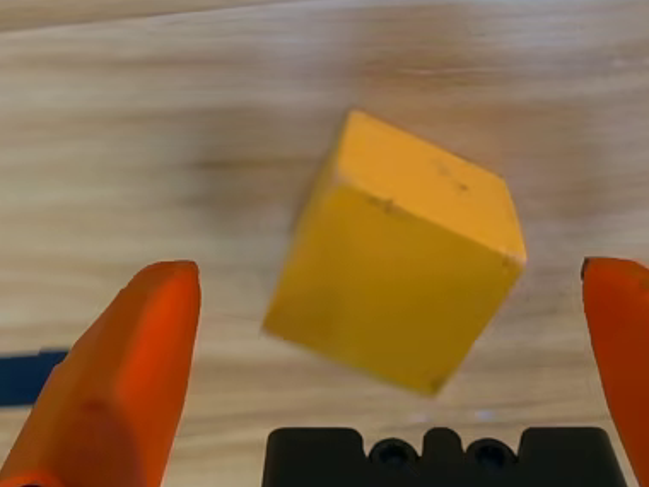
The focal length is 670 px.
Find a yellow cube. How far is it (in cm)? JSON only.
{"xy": [400, 272], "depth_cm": 12.5}
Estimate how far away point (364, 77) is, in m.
0.149
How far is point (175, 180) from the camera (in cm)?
16.3
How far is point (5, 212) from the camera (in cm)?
17.0
